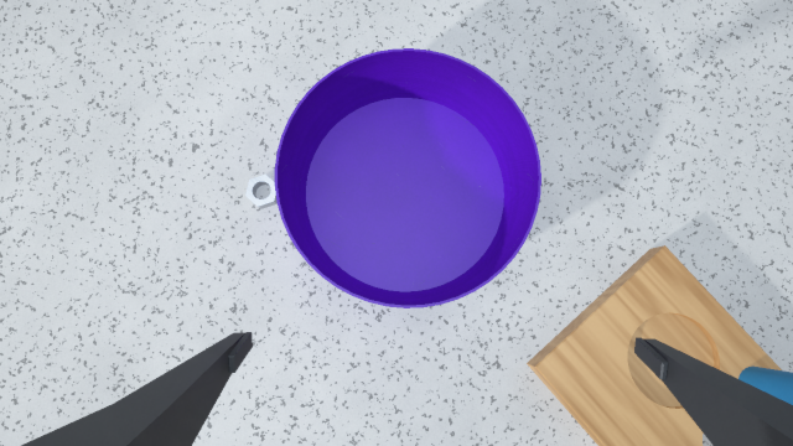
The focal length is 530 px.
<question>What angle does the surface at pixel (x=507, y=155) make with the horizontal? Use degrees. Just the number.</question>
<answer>77</answer>
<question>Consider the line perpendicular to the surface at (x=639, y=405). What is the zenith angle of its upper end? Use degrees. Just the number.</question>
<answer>0</answer>
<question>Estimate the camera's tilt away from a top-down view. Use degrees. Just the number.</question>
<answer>9</answer>
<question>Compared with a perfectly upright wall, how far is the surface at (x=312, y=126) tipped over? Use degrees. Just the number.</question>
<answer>12</answer>
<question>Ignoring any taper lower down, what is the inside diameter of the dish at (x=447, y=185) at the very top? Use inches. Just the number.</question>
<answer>4</answer>
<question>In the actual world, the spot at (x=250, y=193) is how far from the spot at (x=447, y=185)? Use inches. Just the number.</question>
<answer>3</answer>
